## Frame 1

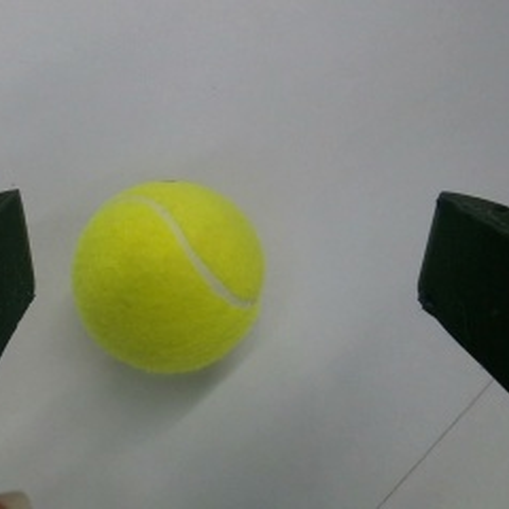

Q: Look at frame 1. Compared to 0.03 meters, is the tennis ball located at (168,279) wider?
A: yes
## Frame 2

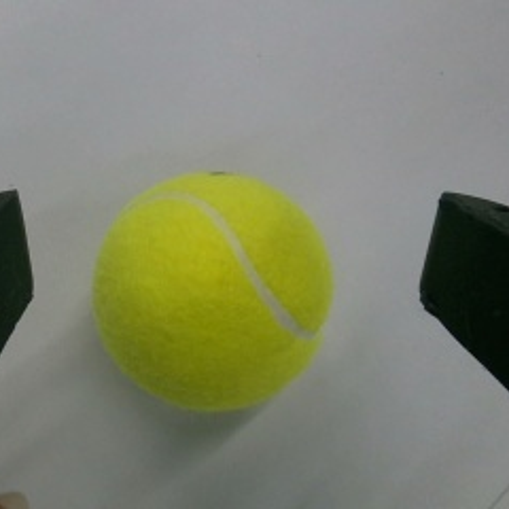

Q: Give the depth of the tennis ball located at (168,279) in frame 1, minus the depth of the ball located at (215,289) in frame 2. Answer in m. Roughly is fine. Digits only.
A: 0.03
